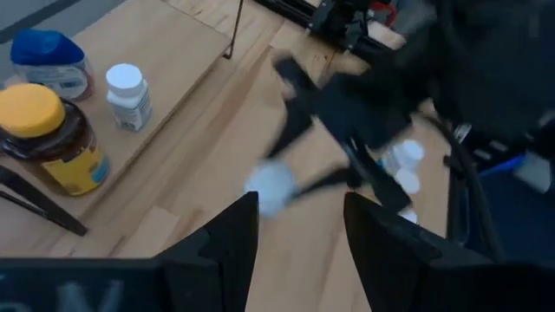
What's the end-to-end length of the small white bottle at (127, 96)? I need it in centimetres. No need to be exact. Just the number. 9
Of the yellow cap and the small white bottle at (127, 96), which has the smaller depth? yellow cap
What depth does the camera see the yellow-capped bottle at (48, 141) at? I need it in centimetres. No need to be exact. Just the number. 25
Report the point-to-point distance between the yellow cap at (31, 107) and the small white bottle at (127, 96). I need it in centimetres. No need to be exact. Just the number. 11
